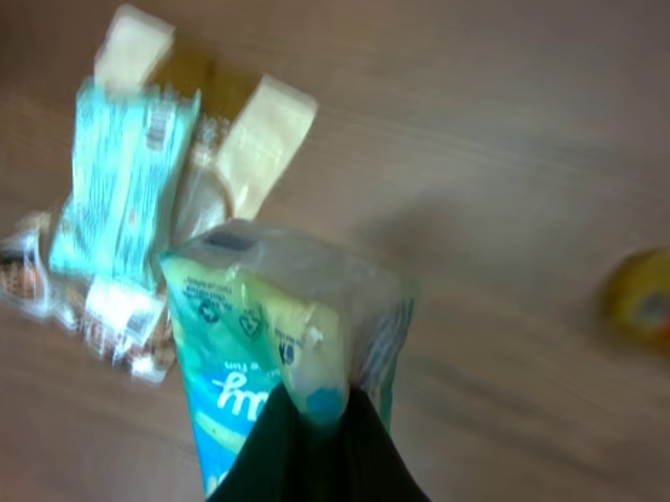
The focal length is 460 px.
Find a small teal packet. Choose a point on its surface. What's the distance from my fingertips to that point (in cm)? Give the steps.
Where the fingertips would meet: at (332, 413), depth ≈ 9.5 cm
Small teal packet: at (133, 130), depth ≈ 28.8 cm
Ahead = object depth − fingertip depth = 28.8 − 9.5 = 19.3 cm
Right of the fingertips ≈ -12.5 cm
Down from the fingertips ≈ -10.6 cm
Total distance = √(ahead² + right² + down²) = √(19.3² + (-12.5)² + (-10.6)²) = 25.3 cm
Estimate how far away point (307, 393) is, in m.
0.081
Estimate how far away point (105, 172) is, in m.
0.289
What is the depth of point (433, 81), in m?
0.306
